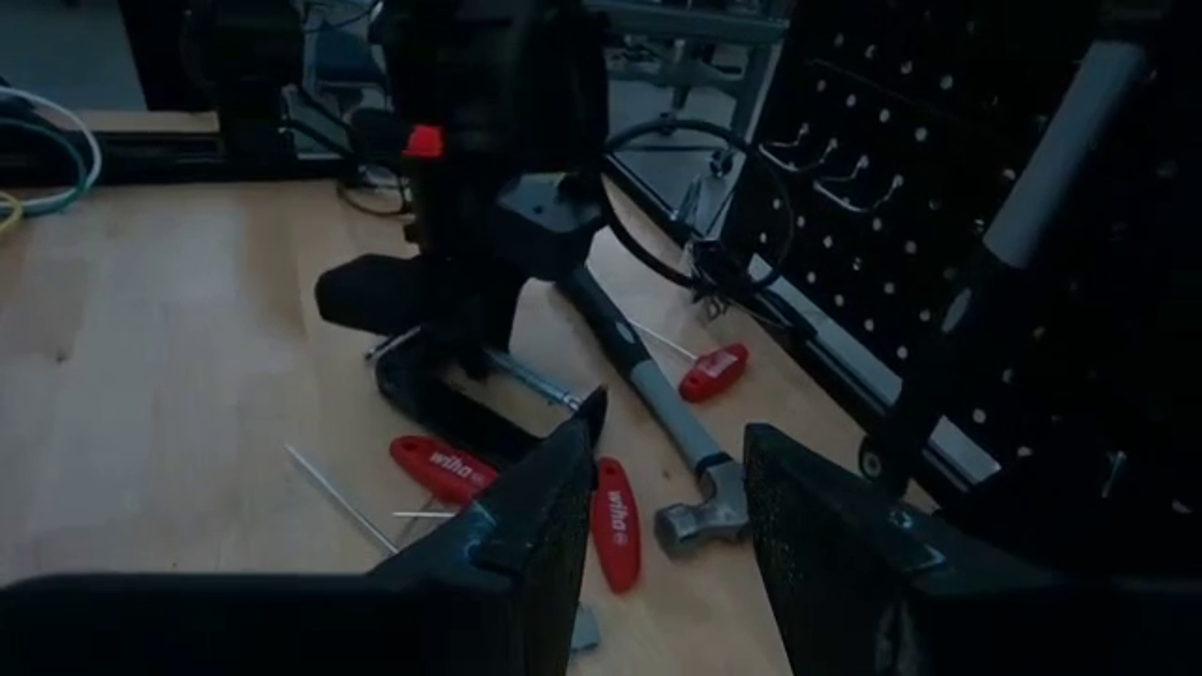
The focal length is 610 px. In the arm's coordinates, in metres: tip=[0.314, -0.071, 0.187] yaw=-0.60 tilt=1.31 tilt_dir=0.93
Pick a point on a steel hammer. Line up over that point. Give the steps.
Steel hammer: at (675, 412)
Where the gripper would land: below the picture
Error right in the picture ≈ 0.059 m
Error up in the picture ≈ 0.213 m
Picture right, in the arm's axes = (cos(yaw), sin(yaw)) = (cos(-0.60), sin(-0.60)) = (0.825, -0.565)
Picture up, in the arm's axes = (-sin(yaw), cos(yaw)) = (0.565, 0.825)
Move = error right × picture right + error up × picture up = 0.059 × (0.825, -0.565) + 0.213 × (0.565, 0.825) = (0.169, 0.142) m
New position = tip + move = (0.314, -0.071) + (0.169, 0.142) = (0.483, 0.071) m
Length of the move = √(0.169² + 0.142²) = 0.221 m
Already lined up (within 0.02 m)? 0.221 ≥ 0.02, so no
